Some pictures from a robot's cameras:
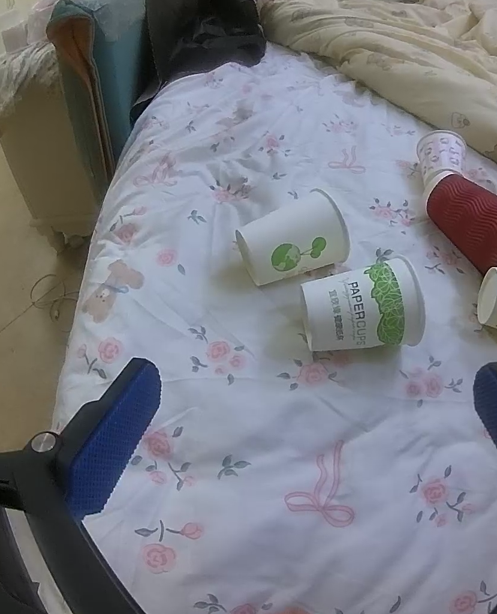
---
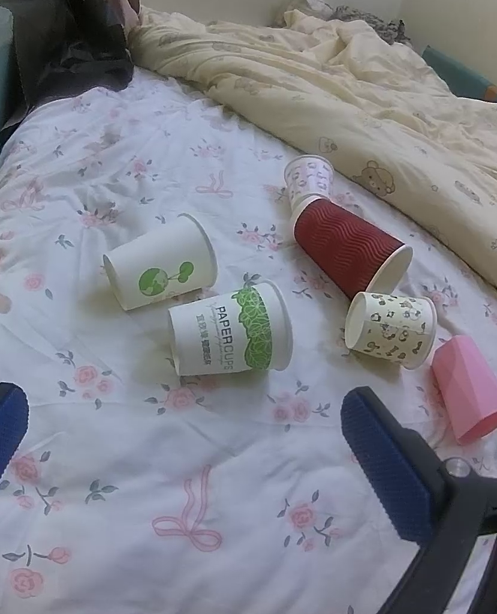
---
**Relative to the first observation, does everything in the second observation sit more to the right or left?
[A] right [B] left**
B

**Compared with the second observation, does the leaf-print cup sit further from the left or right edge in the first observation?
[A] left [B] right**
A

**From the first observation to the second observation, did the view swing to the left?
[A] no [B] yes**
A

